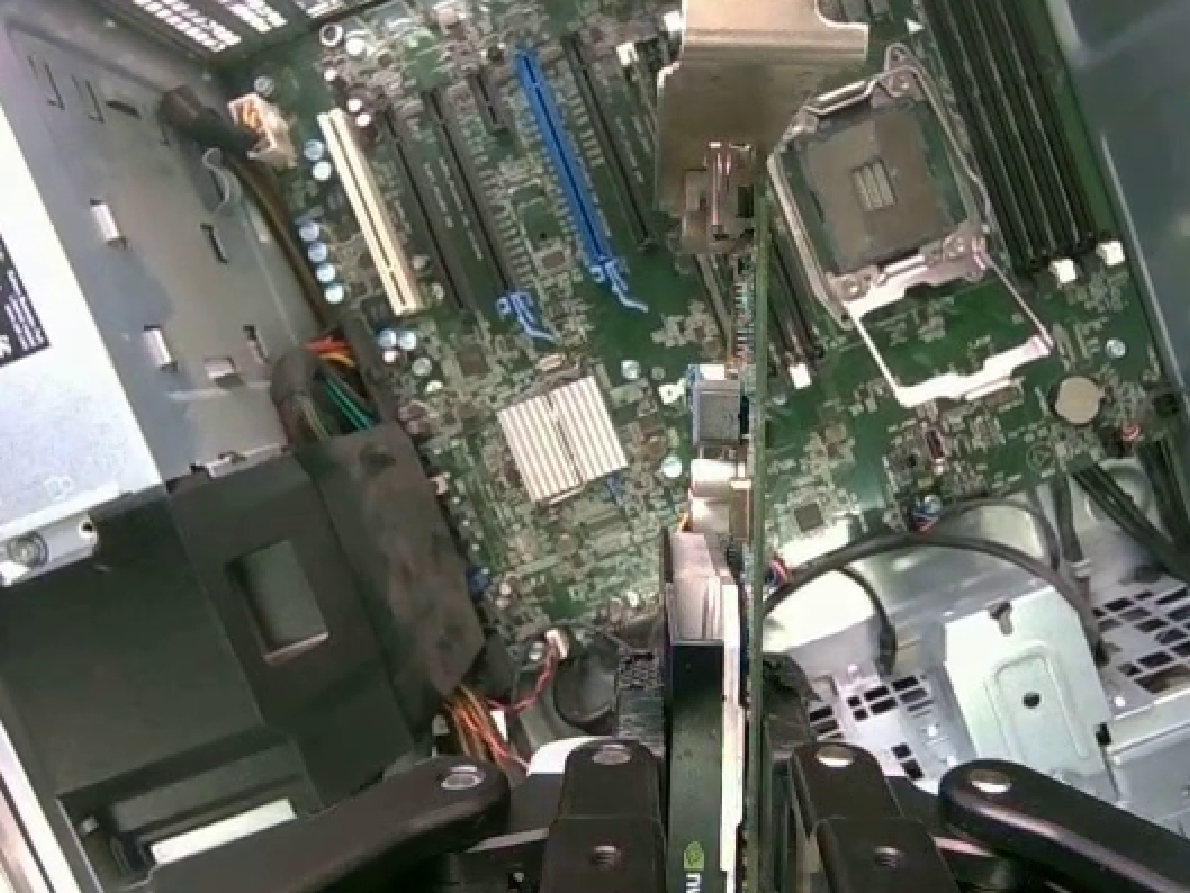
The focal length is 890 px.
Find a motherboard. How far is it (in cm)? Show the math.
Position in the image: (469, 181)
Edge pixels: (366, 318), (1071, 103)
Size in pixels = √((1071 − 366)² + (318 − 103)²) = 737 px
Physical size ≈ 30.6 cm
Distance = focal length × physical size / size in pixels = 890 × 30.6 / 737 = 37.0 cm
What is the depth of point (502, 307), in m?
0.365
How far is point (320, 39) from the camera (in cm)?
36.2
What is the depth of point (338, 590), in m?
0.262
